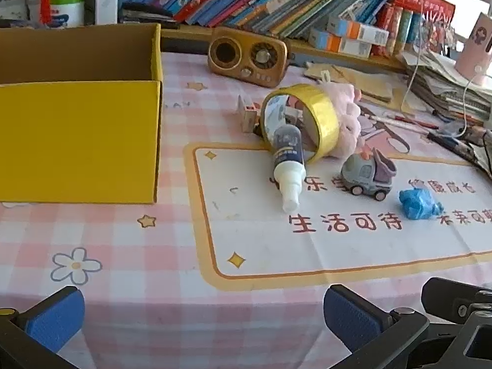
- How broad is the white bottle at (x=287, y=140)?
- ~31 millimeters
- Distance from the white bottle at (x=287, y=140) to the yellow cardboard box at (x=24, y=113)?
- ~269 millimeters
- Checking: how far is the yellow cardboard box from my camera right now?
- ~263 millimeters
